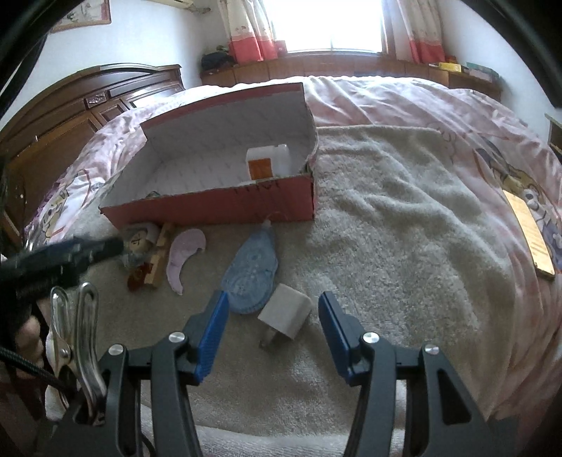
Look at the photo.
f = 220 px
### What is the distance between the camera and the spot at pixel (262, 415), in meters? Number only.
0.110

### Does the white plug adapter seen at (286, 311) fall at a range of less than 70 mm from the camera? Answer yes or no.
no

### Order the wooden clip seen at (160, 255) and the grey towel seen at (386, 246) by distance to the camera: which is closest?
grey towel

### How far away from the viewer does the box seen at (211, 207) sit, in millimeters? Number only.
195

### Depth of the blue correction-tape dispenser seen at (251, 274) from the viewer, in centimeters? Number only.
16.4

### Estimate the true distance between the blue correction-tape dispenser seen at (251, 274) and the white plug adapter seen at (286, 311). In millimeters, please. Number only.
45

